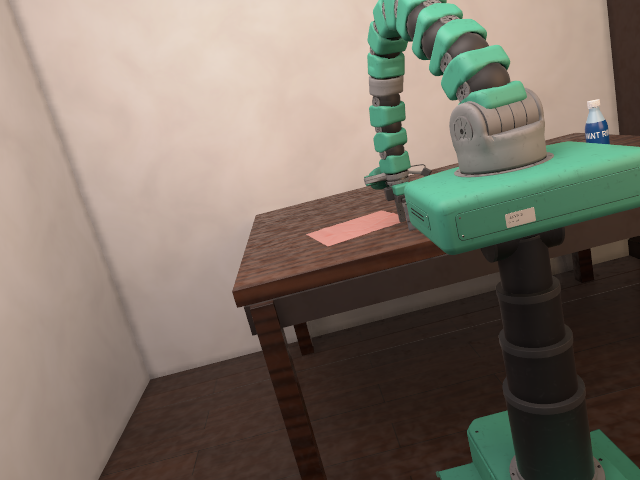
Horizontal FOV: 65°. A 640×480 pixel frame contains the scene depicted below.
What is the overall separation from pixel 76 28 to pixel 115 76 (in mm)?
257

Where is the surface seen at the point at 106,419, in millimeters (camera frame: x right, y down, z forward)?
(-907, 763, 2124)

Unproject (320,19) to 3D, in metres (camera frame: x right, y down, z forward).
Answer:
(0.002, -1.023, 2.320)

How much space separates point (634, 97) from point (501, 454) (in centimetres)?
195.4

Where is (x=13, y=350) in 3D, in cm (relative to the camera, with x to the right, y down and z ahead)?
(-100.8, 36.3, 164.4)

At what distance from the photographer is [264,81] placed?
7.769ft

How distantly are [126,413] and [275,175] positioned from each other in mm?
1322

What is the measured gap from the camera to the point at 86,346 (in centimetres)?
211.5

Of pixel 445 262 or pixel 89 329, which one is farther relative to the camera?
pixel 89 329

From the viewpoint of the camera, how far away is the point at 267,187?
97.92 inches

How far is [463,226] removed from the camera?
825 mm

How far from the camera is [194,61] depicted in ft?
7.63

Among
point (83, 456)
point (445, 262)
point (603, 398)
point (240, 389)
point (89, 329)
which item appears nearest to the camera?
point (445, 262)

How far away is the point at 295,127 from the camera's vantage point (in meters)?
2.43

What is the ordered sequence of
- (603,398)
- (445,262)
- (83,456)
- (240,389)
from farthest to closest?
(240,389) > (83,456) > (603,398) > (445,262)

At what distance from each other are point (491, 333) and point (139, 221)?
5.798 ft

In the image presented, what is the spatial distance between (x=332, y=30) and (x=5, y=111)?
1.43 metres

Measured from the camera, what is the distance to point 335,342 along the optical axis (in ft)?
8.43

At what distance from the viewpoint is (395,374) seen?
7.024 ft

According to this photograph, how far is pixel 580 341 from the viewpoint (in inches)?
80.18

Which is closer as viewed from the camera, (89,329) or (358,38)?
(89,329)

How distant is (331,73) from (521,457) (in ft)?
6.06

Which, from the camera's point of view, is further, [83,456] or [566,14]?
[566,14]
